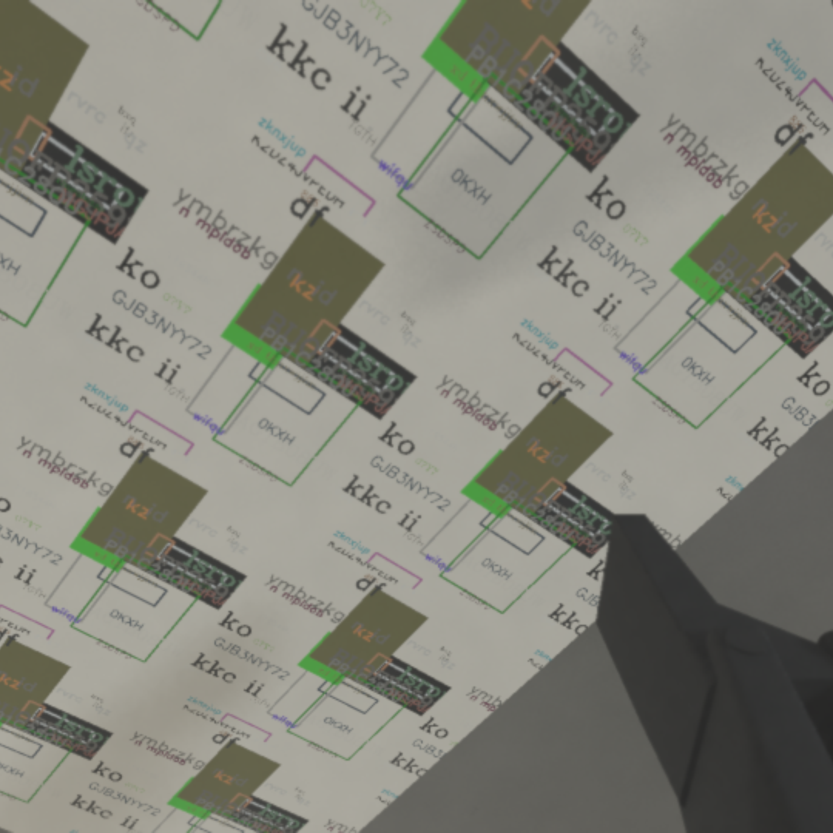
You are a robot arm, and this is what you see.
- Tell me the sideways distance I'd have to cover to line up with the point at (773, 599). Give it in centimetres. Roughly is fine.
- Probably 12 cm to the right.
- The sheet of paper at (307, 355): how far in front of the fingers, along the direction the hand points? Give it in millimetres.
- Close to 46 mm.
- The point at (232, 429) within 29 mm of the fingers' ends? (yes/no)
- No.
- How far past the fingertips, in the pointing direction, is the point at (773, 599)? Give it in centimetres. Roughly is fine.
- About 5 cm, forward only.
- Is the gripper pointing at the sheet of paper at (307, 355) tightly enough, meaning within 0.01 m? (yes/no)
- No.
